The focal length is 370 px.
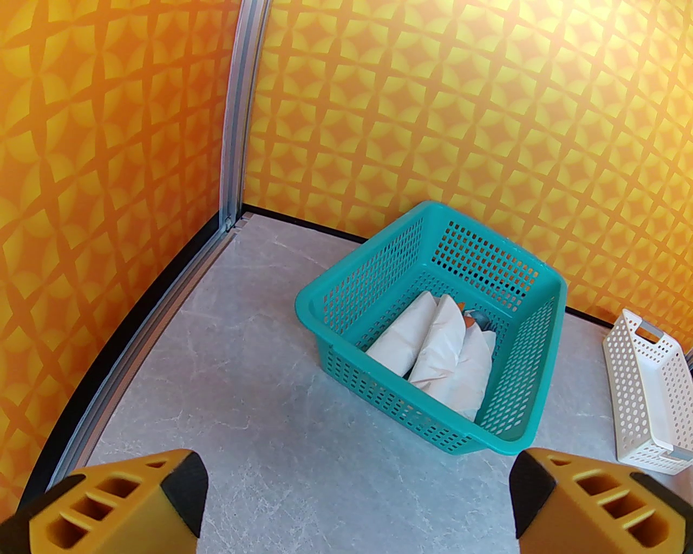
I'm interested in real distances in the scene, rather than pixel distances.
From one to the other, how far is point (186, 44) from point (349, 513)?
546mm

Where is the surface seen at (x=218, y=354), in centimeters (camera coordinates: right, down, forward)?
(-15.1, 7.6, 39.9)

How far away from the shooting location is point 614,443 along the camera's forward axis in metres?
0.40

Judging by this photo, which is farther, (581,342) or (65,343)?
(581,342)

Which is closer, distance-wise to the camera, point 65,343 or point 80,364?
point 65,343

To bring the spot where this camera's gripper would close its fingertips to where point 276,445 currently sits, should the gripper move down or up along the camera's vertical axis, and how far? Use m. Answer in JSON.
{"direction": "down", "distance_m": 0.112}

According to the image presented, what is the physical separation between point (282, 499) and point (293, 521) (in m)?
0.03

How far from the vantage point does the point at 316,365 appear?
0.42 m

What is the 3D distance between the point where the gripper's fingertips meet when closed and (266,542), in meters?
0.26

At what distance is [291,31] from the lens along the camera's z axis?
431 millimetres

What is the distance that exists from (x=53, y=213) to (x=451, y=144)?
524 mm

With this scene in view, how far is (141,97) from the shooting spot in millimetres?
297

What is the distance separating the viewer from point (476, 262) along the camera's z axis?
558 millimetres

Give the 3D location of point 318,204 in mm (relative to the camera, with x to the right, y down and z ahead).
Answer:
(-51, -145, 618)

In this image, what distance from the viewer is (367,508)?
30.4 cm

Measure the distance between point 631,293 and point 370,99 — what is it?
24.96 inches

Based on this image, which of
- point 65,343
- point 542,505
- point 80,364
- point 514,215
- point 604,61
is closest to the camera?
point 542,505

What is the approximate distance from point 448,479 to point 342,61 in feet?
1.84

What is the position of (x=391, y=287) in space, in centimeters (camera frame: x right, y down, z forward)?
(6.2, -0.1, 53.1)

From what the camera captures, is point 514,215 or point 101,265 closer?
point 101,265

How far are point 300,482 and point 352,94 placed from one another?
1.672 ft

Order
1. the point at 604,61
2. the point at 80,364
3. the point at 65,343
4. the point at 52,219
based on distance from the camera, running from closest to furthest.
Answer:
the point at 52,219 < the point at 65,343 < the point at 80,364 < the point at 604,61

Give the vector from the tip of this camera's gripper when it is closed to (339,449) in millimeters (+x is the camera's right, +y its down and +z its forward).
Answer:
(-4, 120, 256)

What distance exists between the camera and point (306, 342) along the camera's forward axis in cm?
44.2

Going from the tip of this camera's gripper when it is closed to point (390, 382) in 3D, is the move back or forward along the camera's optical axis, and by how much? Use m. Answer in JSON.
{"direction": "forward", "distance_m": 0.206}

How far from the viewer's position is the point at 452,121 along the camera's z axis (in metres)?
0.48

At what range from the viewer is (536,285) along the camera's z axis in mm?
511
